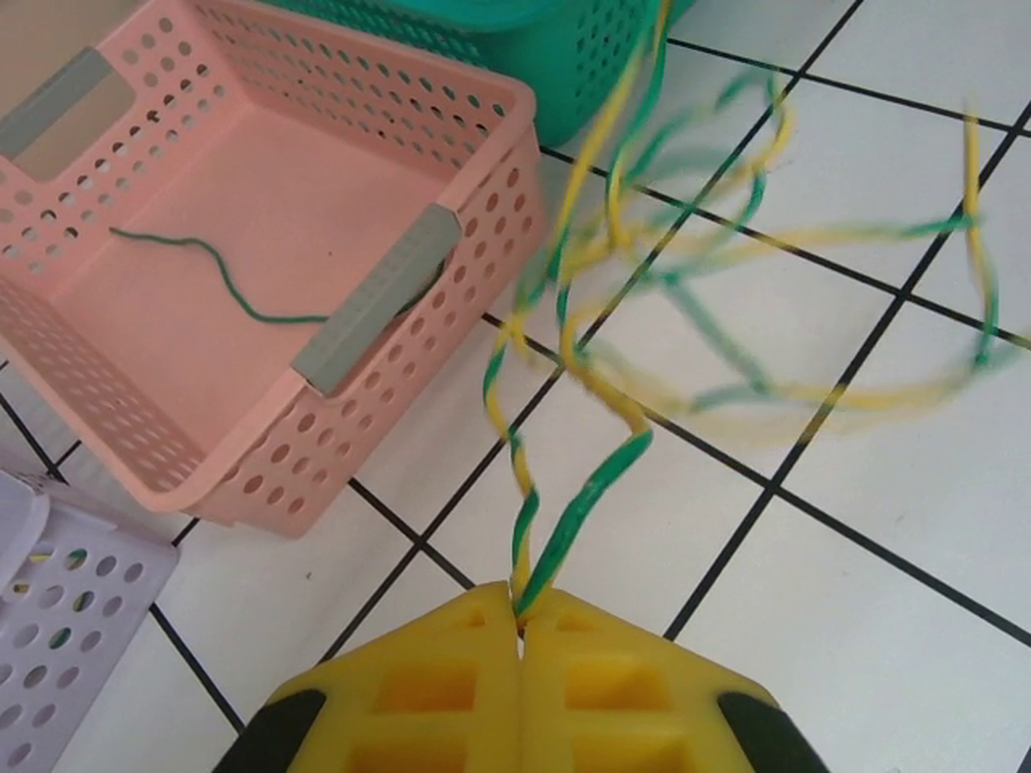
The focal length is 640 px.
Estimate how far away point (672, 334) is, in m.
0.278
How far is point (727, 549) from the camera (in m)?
0.233
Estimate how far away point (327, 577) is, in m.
0.269
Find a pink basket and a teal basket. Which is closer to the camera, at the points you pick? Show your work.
Pink basket: at (284, 137), depth ≈ 41.1 cm
Teal basket: at (564, 47), depth ≈ 28.1 cm
Compare the depths: 28.1 < 41.1
Answer: teal basket
